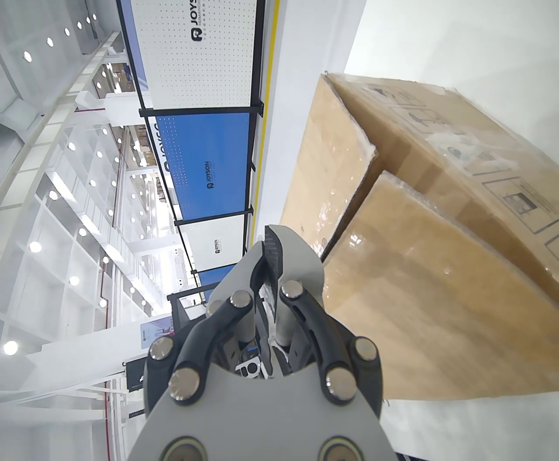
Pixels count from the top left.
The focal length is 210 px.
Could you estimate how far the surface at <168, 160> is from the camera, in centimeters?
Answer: 215.6 cm
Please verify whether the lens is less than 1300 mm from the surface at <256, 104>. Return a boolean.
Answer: False
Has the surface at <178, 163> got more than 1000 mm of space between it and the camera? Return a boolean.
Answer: True
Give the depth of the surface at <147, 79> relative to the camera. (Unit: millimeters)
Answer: 1666 mm
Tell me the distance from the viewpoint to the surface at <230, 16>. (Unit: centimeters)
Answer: 153.4 cm
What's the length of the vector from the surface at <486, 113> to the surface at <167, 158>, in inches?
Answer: 96.1 in
